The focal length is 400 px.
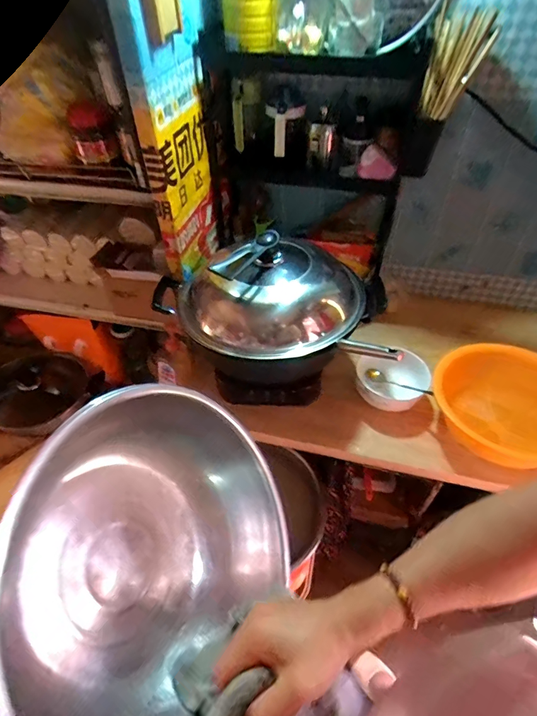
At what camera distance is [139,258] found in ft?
3.21

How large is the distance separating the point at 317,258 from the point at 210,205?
0.35m

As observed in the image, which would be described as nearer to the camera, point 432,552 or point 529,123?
point 432,552

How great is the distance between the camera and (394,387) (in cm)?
89.2

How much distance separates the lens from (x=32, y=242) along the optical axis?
3.755ft

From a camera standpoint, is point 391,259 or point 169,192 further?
point 391,259

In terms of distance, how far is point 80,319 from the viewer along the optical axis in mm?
1162

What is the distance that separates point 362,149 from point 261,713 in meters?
0.93

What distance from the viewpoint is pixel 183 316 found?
0.80 meters

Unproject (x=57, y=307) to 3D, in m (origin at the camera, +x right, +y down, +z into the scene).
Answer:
(-0.612, -0.145, 1.164)

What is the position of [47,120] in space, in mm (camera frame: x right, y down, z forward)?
(-433, -465, 785)

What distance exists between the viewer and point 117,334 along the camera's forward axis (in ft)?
4.01

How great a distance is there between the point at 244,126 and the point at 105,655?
3.378ft

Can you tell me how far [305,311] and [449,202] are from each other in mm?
572

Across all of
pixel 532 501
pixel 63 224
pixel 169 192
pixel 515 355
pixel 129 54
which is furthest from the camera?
pixel 63 224

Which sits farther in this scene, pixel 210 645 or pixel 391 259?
pixel 391 259

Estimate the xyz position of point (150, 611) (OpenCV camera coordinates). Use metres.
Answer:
(-0.112, 0.240, 0.381)

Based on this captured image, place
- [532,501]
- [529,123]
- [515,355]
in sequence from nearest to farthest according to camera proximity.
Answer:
[532,501] → [515,355] → [529,123]

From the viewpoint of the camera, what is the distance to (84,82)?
78.8cm

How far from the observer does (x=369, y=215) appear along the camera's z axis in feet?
3.37

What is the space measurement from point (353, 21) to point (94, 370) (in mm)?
1128

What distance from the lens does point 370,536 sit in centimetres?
133.1

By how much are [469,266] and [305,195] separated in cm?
49.4
